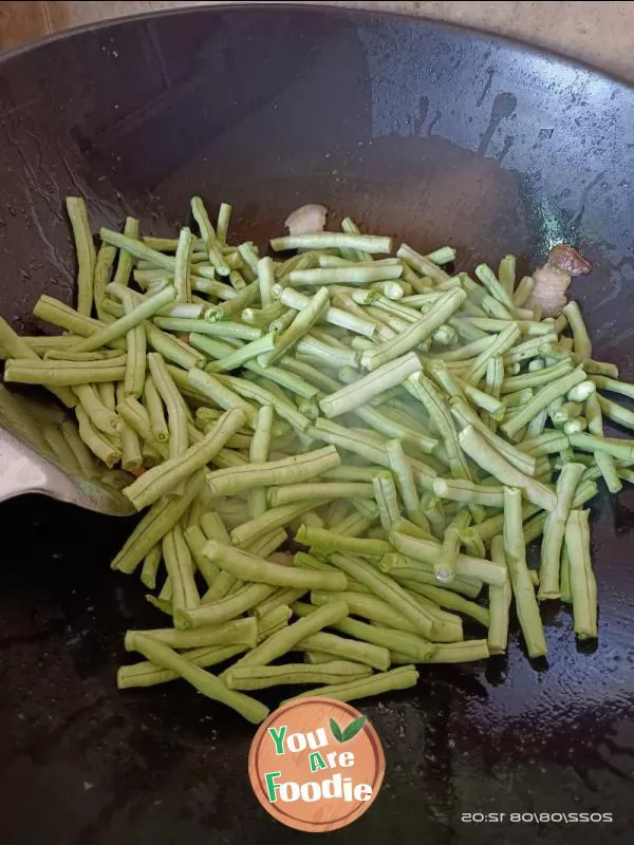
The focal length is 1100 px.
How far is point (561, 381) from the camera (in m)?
0.408
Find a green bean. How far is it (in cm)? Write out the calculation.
Pixel: (521, 574)
Edges: (506, 489), (536, 656)
Span in the image = √((536 - 506)² + (656 - 489)²) = 170 px
Physical span ≈ 5.8 cm
Distance from the camera = focal length × physical span / span in the image = 1100 × 5.8 / 170 = 37.5 cm
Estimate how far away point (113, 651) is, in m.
0.360
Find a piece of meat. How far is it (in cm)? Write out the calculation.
Pixel: (556, 279)
Edges: (542, 313), (574, 248)
Span in the image = √((574 - 542)² + (313 - 248)²) = 72 px
Physical span ≈ 3.0 cm
Distance from the camera = focal length × physical span / span in the image = 1100 × 3.0 / 72 = 45.8 cm
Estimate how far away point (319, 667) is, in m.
0.356
